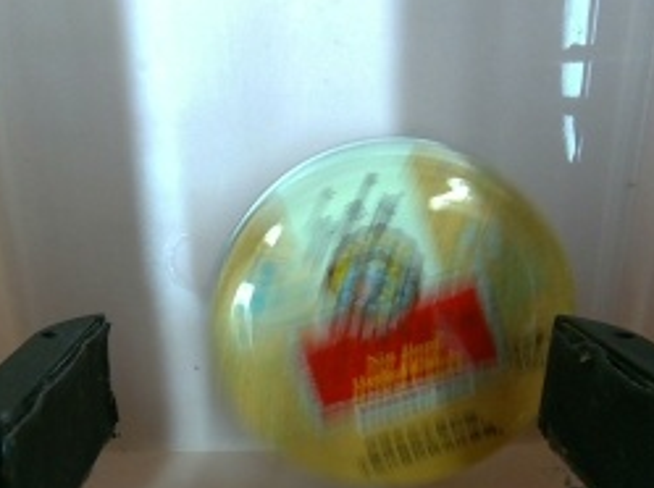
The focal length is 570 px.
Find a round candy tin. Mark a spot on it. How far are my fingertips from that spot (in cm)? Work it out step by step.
Where the fingertips would meet: at (319, 342), depth ≈ 11.2 cm
Round candy tin: at (392, 289), depth ≈ 10.8 cm
Ahead = object depth - fingertip depth = 10.8 - 11.2 = -0.4 cm
Right of the fingertips ≈ 1.3 cm
Down from the fingertips ≈ -1.0 cm
Straight-line distance = √(ahead² + right² + down²) = √((-0.4)² + 1.3² + (-1.0)²) = 1.7 cm
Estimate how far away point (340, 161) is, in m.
0.103
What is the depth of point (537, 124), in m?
0.120
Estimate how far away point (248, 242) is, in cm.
10.9
